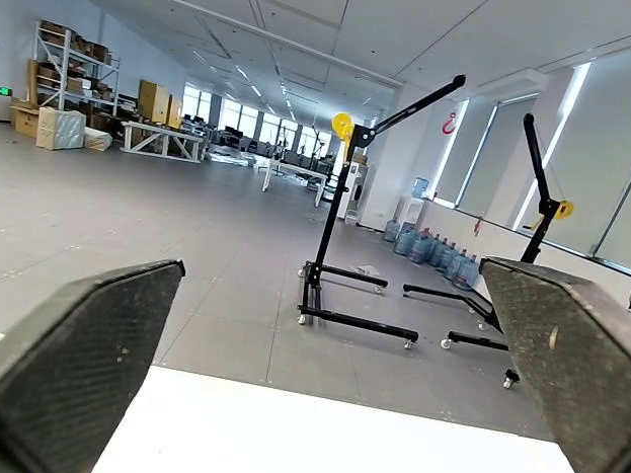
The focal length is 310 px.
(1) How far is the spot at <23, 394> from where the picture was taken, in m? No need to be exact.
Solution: 0.05m.
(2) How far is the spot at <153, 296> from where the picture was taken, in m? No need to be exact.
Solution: 0.08m.
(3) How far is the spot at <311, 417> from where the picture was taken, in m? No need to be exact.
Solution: 0.44m.
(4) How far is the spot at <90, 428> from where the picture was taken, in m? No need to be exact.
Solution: 0.06m.
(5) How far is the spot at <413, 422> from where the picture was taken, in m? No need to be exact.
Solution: 0.48m.
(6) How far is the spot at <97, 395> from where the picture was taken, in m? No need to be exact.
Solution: 0.06m.
